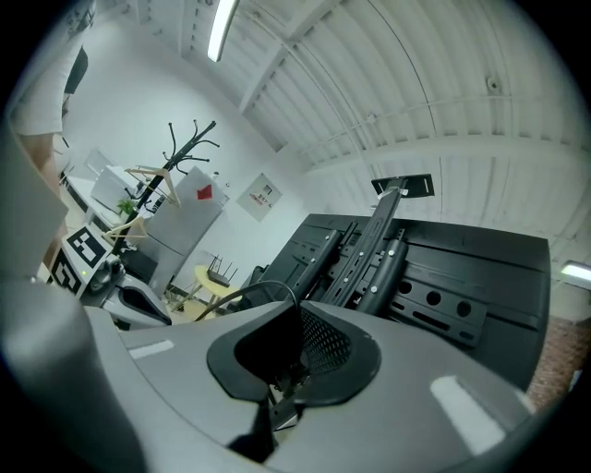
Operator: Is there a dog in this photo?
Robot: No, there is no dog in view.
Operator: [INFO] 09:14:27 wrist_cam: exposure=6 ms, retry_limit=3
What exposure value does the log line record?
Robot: The log line records an exposure of 6 ms.
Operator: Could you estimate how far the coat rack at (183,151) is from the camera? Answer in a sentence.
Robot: The estimated depth of the coat rack at (183,151) from the camera is 685 mm.
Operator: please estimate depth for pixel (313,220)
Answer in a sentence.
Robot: The distance from the camera to pixel (313,220) is 913 mm.
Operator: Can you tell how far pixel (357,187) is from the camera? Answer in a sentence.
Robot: The photo places pixel (357,187) at a depth of 2149 mm.
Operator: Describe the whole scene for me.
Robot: This is a tilted fisheye view of an indoor room with white walls and a white ribbed ceiling with lights. A large dark panel on a metal mount stands on the right, while a coat rack, a pale cabinet or fridge-like unit and a small yellowish table are further back on the left. Smooth grey parts of what looks like the robot or gripper fill the bottom of the view.
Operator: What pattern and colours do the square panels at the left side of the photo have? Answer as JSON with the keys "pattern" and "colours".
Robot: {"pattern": "blocky square marker", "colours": ["black", "white"]}
